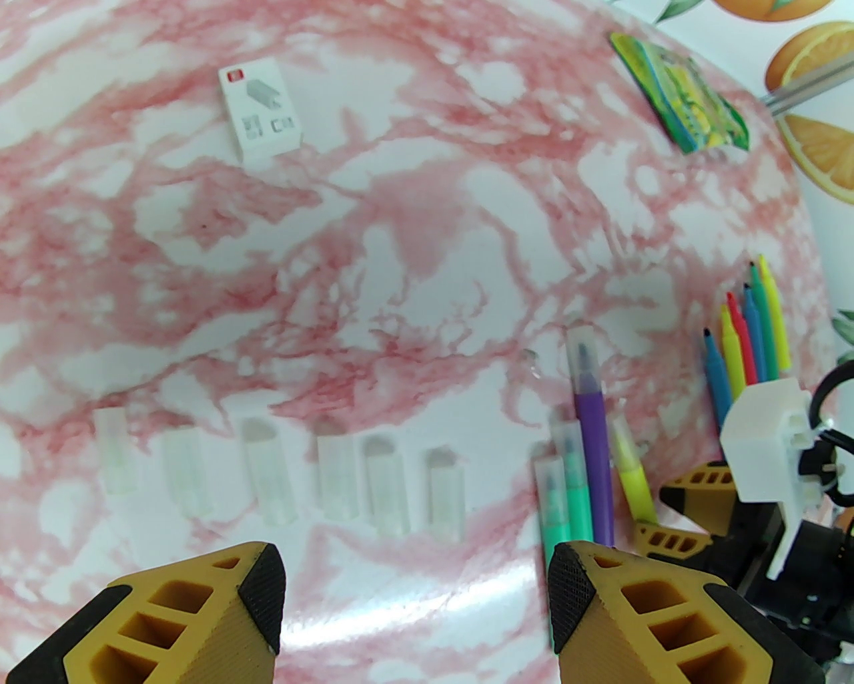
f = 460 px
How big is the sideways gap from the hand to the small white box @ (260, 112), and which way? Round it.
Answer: 0.06 m left to line up with the small white box @ (260, 112).
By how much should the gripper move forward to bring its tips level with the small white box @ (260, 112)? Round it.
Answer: Approximately 0.15 m.
